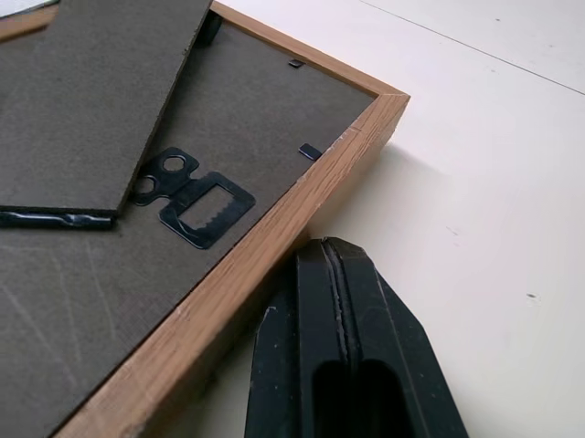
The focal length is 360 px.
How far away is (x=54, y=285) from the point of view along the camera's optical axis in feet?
0.23

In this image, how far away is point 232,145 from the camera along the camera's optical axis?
4.07 inches

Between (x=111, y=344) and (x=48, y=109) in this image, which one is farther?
(x=48, y=109)

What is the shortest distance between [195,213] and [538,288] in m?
0.11

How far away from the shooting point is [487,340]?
0.327 feet

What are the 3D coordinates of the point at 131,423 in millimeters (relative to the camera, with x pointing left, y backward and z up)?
(25, -56, -33)

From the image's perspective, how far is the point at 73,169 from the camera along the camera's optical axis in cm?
8.5

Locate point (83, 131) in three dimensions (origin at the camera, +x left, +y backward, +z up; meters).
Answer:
(0.053, -0.093, 0.023)

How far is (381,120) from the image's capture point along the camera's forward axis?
11.7 centimetres

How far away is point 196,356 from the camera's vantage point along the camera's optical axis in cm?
6.4

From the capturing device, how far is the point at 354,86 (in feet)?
0.42

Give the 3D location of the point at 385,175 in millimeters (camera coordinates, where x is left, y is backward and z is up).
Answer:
(-38, -142, 17)

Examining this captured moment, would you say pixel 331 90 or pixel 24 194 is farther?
pixel 331 90

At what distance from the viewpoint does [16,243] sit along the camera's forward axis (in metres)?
0.08

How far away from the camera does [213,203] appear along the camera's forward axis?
8.8cm

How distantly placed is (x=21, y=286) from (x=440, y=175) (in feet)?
0.45

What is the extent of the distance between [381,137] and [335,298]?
70mm

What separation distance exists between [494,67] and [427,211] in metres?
0.14

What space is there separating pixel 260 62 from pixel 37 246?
93 millimetres

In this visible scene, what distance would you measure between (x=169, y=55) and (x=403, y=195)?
9.5cm

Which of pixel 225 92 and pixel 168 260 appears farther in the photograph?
pixel 225 92
